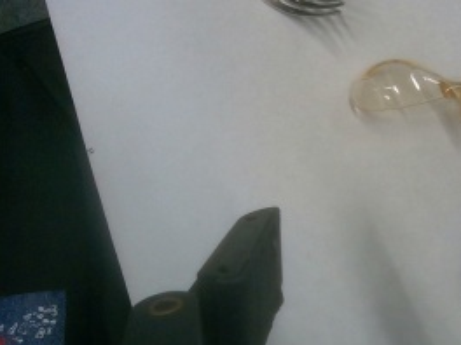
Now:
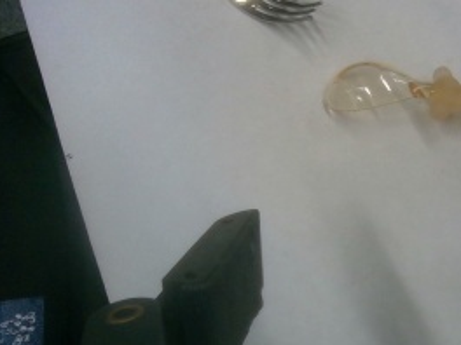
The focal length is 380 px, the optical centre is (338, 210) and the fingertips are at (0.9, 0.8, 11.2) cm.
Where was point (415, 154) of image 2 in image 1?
[444, 156]
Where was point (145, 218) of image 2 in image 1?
[166, 215]
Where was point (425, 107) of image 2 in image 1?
[455, 107]
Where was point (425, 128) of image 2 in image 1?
[455, 129]
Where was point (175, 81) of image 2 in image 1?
[198, 75]
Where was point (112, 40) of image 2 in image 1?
[135, 31]
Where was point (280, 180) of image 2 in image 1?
[302, 179]
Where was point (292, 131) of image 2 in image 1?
[317, 130]
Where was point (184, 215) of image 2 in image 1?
[204, 212]
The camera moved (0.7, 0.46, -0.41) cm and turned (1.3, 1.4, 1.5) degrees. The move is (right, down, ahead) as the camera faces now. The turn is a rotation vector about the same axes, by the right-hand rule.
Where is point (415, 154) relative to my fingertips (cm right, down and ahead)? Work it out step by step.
In image 1: (444, 156)
Lens distortion: small
Corrected for the turn = (444, 156) rotated by (-1.3, -1.4, -1.5) degrees = (432, 162)
Shift in x = 432 - 415 = 17 px
Pixels from centre = 432 - 338 = 94 px
Depth = (focal length * move right - pixels from centre * move ahead) / shift = (380 * 0.7 - 94 * (-0.41)) / 17 = (266 - (-38.54)) / 17 = 304.54 / 17 = 17.9 cm
Right of the camera = (x - centre x) * depth / focal length = (415 - 338) * 17.9 / 380 = 3.6 cm
Down from the camera = (y - centre y) * depth / focal length = (154 - 210) * 17.9 / 380 = -2.6 cm
From the fingertips = (right, down, depth) - fingertips = (3.6, -2.6, 17.9) - (0.9, 0.8, 11.2) = (2.7, -3.4, 6.7) cm
If I closed now, would that point be between the fingertips? no
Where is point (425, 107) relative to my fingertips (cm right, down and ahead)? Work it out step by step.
In image 1: (455, 107)
Lens distortion: small
Corrected for the turn = (455, 107) rotated by (-1.3, -1.4, -1.5) degrees = (442, 114)
Shift in x = 442 - 425 = 17 px
Pixels from centre = 442 - 338 = 104 px
Depth = (focal length * move right - pixels from centre * move ahead) / shift = (380 * 0.7 - 104 * (-0.41)) / 17 = (266 - (-42.64)) / 17 = 308.64 / 17 = 18.2 cm
Right of the camera = (x - centre x) * depth / focal length = (425 - 338) * 18.2 / 380 = 4.2 cm
Down from the camera = (y - centre y) * depth / focal length = (107 - 210) * 18.2 / 380 = -4.9 cm
From the fingertips = (right, down, depth) - fingertips = (4.2, -4.9, 18.2) - (0.9, 0.8, 11.2) = (3.3, -5.7, 7.0) cm
If I closed now, would that point be between the fingertips? no
